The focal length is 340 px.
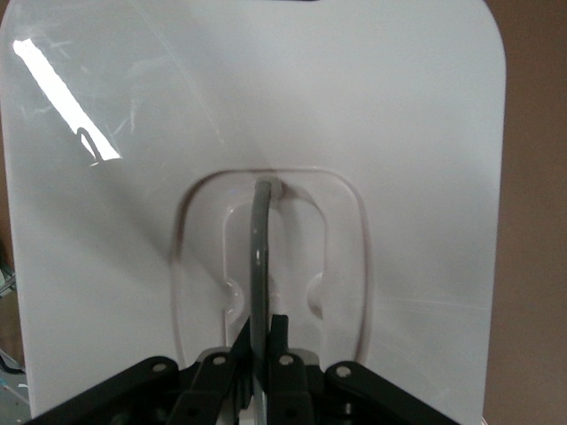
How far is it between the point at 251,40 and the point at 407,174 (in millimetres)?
94

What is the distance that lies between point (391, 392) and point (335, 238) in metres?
0.079

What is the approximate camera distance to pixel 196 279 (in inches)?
6.52

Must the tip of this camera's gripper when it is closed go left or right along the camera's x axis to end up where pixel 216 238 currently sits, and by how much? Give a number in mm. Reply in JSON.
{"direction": "left", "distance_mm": 23}

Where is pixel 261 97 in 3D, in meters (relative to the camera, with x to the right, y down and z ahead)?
(-0.011, -0.054, 0.155)

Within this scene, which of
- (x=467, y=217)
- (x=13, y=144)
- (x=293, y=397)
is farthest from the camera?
(x=467, y=217)

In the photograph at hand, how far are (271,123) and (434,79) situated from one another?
0.080 m

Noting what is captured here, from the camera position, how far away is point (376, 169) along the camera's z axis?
163 mm

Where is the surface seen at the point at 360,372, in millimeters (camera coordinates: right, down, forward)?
(24, 50, 109)

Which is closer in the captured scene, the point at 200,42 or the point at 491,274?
the point at 200,42

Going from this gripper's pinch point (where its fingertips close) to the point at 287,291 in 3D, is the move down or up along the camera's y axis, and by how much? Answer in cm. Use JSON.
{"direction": "up", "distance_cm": 2.5}

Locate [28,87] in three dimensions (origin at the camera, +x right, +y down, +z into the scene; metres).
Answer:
(-0.108, -0.054, 0.143)

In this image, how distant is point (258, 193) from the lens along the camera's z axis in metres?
0.151

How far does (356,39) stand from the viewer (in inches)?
6.08

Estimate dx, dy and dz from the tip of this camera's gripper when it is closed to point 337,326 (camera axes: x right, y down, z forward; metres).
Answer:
(0.036, -0.007, 0.009)

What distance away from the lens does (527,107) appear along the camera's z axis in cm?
39.2

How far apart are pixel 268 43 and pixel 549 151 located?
416 mm

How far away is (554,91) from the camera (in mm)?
382

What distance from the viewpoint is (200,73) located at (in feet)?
0.501

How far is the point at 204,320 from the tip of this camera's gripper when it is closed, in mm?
32

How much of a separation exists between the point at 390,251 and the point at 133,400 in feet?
0.410

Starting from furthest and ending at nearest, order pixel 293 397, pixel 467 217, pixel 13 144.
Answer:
1. pixel 467 217
2. pixel 13 144
3. pixel 293 397

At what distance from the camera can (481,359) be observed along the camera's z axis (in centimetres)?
18.1

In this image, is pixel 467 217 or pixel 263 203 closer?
pixel 263 203

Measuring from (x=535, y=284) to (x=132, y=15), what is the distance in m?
0.574

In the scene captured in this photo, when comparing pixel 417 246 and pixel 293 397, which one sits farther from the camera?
pixel 417 246

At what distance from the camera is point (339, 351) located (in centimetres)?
17.5
